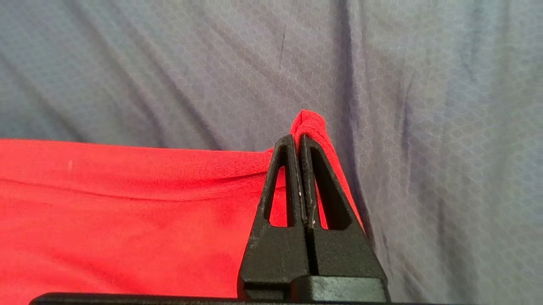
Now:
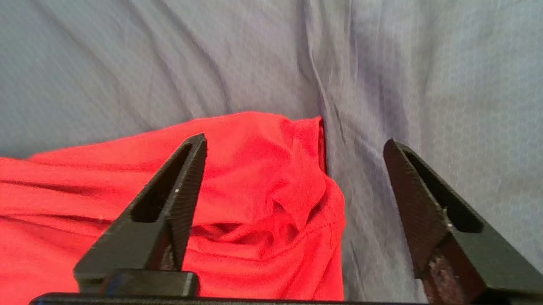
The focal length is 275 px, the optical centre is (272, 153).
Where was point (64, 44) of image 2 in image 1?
[49, 125]
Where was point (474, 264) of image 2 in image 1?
on the gripper
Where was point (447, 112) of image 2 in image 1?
[517, 244]
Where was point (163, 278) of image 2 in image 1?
on the gripper
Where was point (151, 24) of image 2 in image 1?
[155, 106]
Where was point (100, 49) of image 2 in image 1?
[94, 135]
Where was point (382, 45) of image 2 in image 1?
[444, 158]
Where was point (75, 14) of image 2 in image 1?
[61, 87]
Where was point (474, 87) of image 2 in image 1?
out of view
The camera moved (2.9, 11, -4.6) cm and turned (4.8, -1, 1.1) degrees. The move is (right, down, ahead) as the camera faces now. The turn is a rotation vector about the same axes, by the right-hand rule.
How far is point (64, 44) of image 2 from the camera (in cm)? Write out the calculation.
In image 1: (49, 125)
Lens distortion: small
Corrected for the turn = (49, 125) rotated by (-4.8, 1, -1.1) degrees = (58, 153)
Disparity in y = 153 − 44 = 109 px
Pixels from centre = 153 − 153 = 0 px
Depth = (focal length × move down − pixels from centre × move ahead) / disparity = (275 × 11 − 0 × (-4.6)) / 109 = (3025 − 0) / 109 = 3025 / 109 = 27.8 cm
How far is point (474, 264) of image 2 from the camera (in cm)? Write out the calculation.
In image 1: it moves with the camera, so can't triangulate
Estimated depth ≈ 6.4 cm
